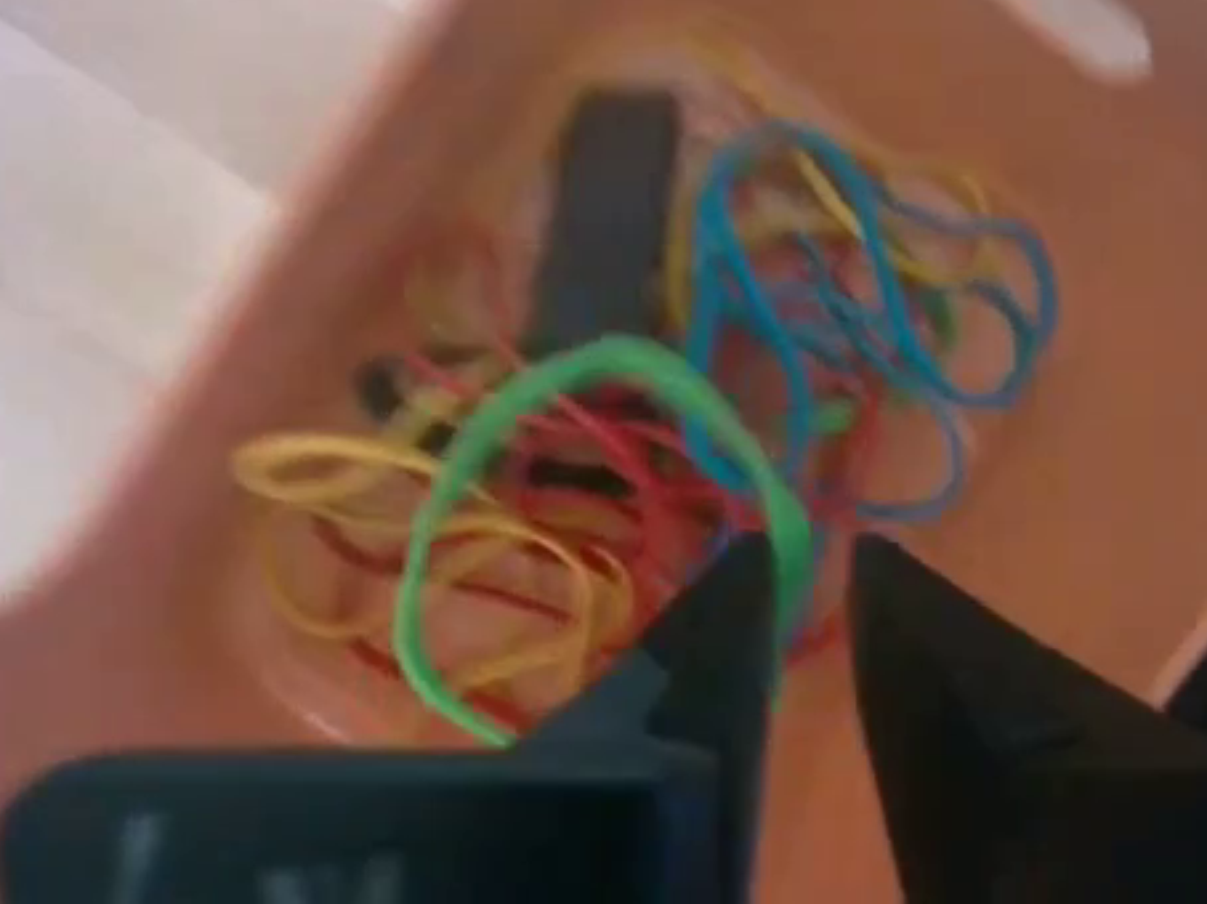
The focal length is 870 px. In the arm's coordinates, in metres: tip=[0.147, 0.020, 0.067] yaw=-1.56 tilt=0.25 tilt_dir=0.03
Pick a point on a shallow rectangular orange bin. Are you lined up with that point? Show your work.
Shallow rectangular orange bin: pixel (1192, 174)
Going straight down, the gripper lands at: (783, 477)
Offset right in the image ≈ 0.059 m
Offset up in the image ≈ 0.053 m
Image right, in the arm's axes = (cos(yaw), sin(yaw)) = (cos(-1.56), sin(-1.56)) = (0.011, -1.000)
Image up, in the arm's axes = (-sin(yaw), cos(yaw)) = (1.000, 0.011)
Move = offset right × image right + offset up × image up = 0.059 × (0.011, -1.000) + 0.053 × (1.000, 0.011) = (0.054, -0.058) m
New position = tip + move = (0.147, 0.020) + (0.054, -0.058) = (0.201, -0.038) m
Length of the move = √(0.054² + (-0.058)²) = 0.079 m
Lined up (within 0.02 m)? 0.079 ≥ 0.02, so no
